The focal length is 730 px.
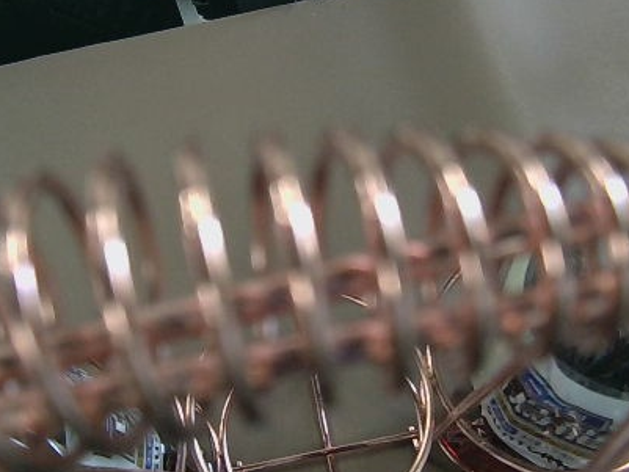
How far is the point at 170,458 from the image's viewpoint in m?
0.268

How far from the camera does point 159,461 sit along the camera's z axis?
25.1 centimetres

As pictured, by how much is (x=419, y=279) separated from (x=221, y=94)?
36.5cm

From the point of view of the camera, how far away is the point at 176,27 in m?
0.528

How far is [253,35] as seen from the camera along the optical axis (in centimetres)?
47.8

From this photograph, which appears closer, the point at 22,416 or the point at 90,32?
the point at 22,416

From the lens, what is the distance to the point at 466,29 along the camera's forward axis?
46.5 centimetres

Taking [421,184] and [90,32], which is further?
[90,32]

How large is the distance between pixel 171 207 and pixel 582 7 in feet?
0.936

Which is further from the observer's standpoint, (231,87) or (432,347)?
(231,87)

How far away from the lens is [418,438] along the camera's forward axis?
35.4cm

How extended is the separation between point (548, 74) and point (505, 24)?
0.150ft

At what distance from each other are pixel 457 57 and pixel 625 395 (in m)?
0.309

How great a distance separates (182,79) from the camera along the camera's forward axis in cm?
46.7

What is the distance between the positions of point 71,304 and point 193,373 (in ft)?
1.083

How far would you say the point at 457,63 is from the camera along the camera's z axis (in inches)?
17.88

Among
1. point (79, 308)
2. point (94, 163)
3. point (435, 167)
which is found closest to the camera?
point (435, 167)

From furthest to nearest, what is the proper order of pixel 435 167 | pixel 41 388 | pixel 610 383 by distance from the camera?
pixel 610 383, pixel 435 167, pixel 41 388

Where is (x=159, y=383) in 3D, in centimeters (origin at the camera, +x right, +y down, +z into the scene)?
(-2.0, 1.9, 9.5)

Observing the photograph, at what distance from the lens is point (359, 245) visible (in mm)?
406

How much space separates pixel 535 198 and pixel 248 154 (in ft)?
1.113

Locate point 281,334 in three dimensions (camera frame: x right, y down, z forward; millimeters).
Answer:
(-5, 14, 100)

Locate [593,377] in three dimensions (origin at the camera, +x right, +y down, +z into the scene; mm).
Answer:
(71, 36, 188)
